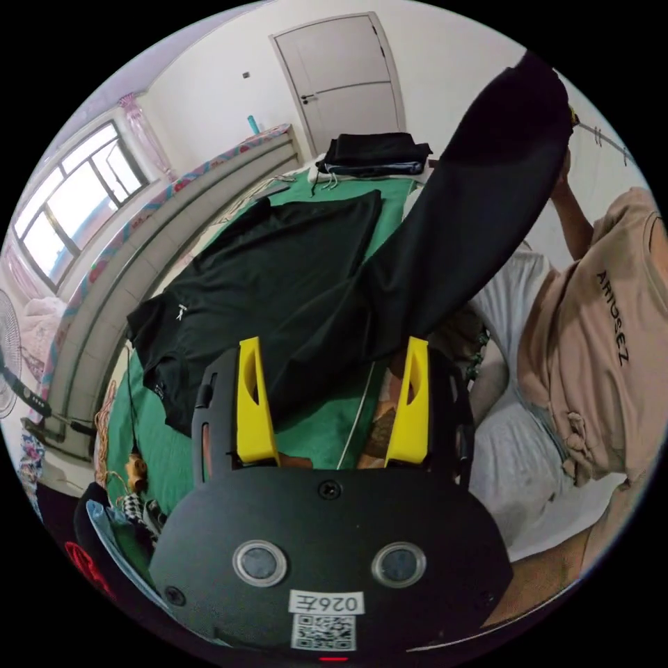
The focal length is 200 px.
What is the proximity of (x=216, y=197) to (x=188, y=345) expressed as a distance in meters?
1.707

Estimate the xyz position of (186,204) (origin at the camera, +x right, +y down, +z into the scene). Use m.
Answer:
(-1.202, -1.081, 1.047)

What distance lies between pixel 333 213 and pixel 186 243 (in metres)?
1.409

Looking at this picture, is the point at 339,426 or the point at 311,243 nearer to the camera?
the point at 339,426

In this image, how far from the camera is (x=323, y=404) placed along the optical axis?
0.304 meters

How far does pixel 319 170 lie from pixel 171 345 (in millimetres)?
988

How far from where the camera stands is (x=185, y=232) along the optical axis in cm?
113.7

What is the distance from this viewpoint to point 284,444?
28.5 centimetres

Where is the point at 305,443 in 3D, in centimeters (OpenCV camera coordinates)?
(-4.9, 16.2, 28.2)

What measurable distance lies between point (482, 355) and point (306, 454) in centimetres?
47.2

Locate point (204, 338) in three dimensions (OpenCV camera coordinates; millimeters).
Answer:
(-328, -6, 422)

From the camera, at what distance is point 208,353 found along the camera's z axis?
0.393 meters

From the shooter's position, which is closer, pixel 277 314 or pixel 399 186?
pixel 277 314

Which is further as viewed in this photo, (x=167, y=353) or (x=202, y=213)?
(x=202, y=213)

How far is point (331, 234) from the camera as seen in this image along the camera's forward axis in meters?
0.500

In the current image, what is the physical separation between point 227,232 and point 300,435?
0.770m

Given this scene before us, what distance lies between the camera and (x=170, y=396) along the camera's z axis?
1.190ft

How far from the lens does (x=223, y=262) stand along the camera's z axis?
22.37 inches

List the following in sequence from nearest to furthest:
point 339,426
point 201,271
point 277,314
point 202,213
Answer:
1. point 339,426
2. point 277,314
3. point 201,271
4. point 202,213

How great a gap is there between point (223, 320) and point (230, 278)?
153 mm

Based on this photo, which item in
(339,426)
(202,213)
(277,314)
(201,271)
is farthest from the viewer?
(202,213)

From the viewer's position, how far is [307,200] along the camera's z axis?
70.1 centimetres

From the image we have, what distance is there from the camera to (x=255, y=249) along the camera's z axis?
556 millimetres
